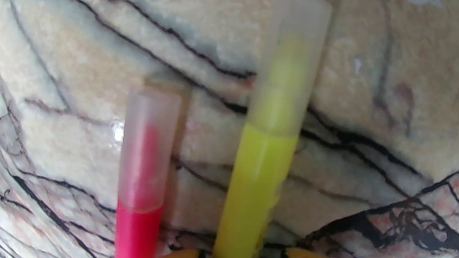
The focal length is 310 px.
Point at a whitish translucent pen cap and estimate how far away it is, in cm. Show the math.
Position in the image: (300, 20)
Opposite edges: (262, 57), (316, 70)
Apparent size = sqrt((316 - 262)^2 + (70 - 57)^2) = 56 px
Actual size ≈ 1.5 cm
Distance from the camera = focal length * actual size / apparent size = 310 * 1.5 / 56 = 8.3 cm
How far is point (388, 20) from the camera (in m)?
0.082
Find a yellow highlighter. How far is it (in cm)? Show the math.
Position in the image: (294, 43)
Opposite edges: (238, 150), (290, 163)
Apparent size = sqrt((290 - 238)^2 + (163 - 150)^2) = 54 px
Actual size ≈ 1.5 cm
Distance from the camera = focal length * actual size / apparent size = 310 * 1.5 / 54 = 8.6 cm
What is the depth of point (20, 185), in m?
0.099
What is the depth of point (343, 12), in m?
0.082
